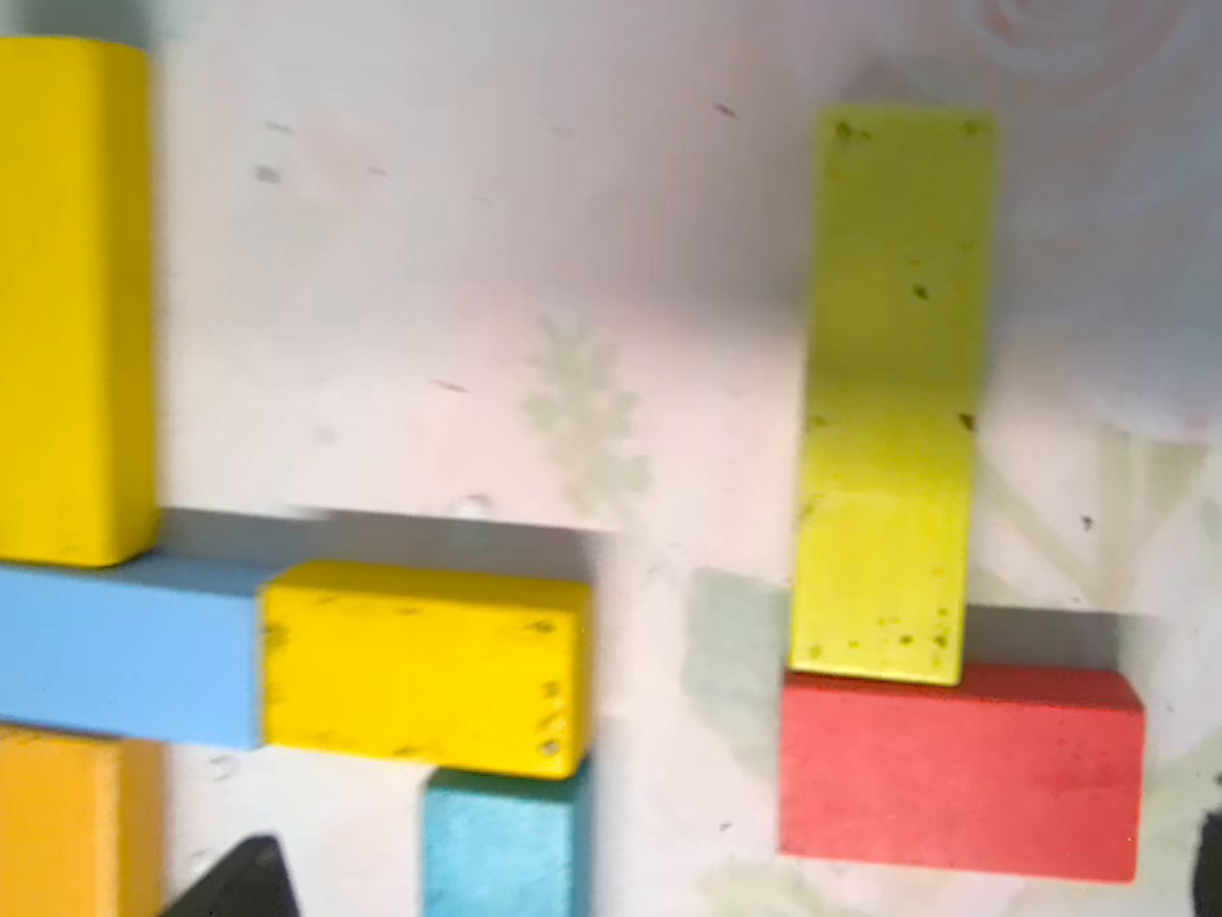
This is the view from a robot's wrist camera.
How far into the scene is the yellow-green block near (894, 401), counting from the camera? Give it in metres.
0.150 meters.

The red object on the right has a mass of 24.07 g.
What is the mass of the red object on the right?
24.07 g

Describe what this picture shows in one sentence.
Several colored blocks in yellow, blue, orange, teal, yellow-green and red lie on a pale surface with a faded floral pattern, with dark gripper tips at the bottom corners.

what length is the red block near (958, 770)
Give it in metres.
0.059 meters.

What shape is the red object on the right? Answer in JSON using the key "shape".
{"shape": "rectangular block"}

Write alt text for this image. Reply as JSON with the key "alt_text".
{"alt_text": "Colorful blocks arranged in two groups on a pale, faintly patterned surface"}

